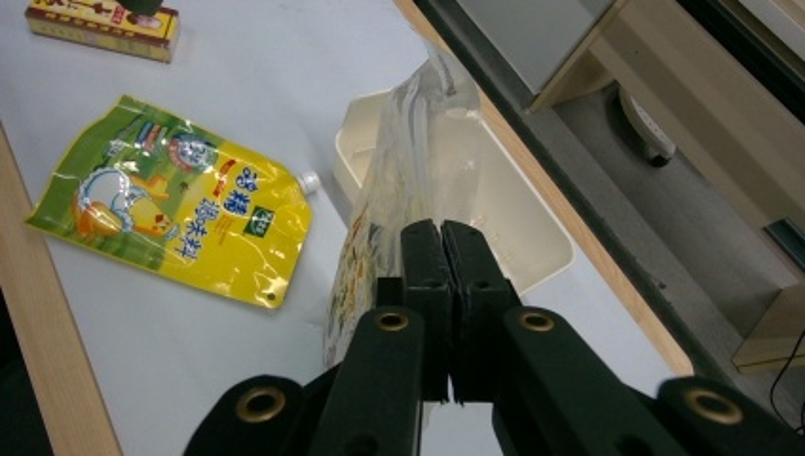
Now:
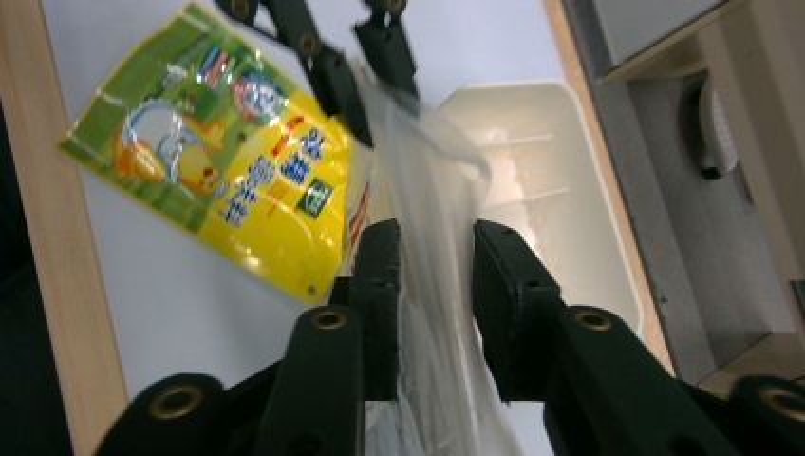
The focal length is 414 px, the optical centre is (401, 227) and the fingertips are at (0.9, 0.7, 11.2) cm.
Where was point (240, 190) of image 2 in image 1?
[191, 229]
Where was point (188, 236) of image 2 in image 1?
[151, 274]
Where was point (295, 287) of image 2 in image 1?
[256, 297]
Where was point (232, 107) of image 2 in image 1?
[170, 162]
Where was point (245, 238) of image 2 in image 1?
[202, 266]
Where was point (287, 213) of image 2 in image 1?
[237, 238]
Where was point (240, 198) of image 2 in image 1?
[192, 235]
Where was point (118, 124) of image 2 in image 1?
[74, 194]
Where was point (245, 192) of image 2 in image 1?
[196, 229]
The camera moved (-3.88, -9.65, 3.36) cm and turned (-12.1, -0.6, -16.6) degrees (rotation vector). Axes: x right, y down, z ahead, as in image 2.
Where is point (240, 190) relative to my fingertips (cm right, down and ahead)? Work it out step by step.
Match in image 1: (191, 229)
Lens distortion: small
With the camera's turn undone = (191, 229) rotated by (12.1, 0.6, 16.6) degrees = (210, 80)
Disparity in y = 80 - 190 = -110 px
Pixels from centre = 80 - 227 = -147 px
Depth = (focal length * move down - pixels from centre * move ahead) / disparity = (414 * (-9.65) - (-147) * 3.36) / (-110) = (-3995.1 - (-493.92)) / (-110) = -3501.18 / (-110) = 31.8 cm
Right of the camera = (x - centre x) * depth / focal length = (240 - 401) * 31.8 / 414 = -12.4 cm
Down from the camera = (y - centre y) * depth / focal length = (190 - 227) * 31.8 / 414 = -2.8 cm
Offset = (right, down, depth) - fingertips = (-12.4, -2.8, 31.8) - (0.9, 0.7, 11.2) = (-13.3, -3.5, 20.6) cm
Would closing now pinch that exact spot? no
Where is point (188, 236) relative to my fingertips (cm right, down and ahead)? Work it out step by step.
Match in image 1: (151, 274)
Lens distortion: small
With the camera's turn undone = (151, 274) rotated by (12.1, 0.6, 16.6) degrees = (162, 114)
Disparity in y = 114 - 236 = -122 px
Pixels from centre = 114 - 227 = -113 px
Depth = (focal length * move down - pixels from centre * move ahead) / disparity = (414 * (-9.65) - (-113) * 3.36) / (-122) = (-3995.1 - (-379.68)) / (-122) = -3615.42 / (-122) = 29.6 cm
Right of the camera = (x - centre x) * depth / focal length = (188 - 401) * 29.6 / 414 = -15.2 cm
Down from the camera = (y - centre y) * depth / focal length = (236 - 227) * 29.6 / 414 = 0.6 cm
Offset = (right, down, depth) - fingertips = (-15.2, 0.6, 29.6) - (0.9, 0.7, 11.2) = (-16.1, -0.1, 18.4) cm
Would closing now pinch that exact spot? no
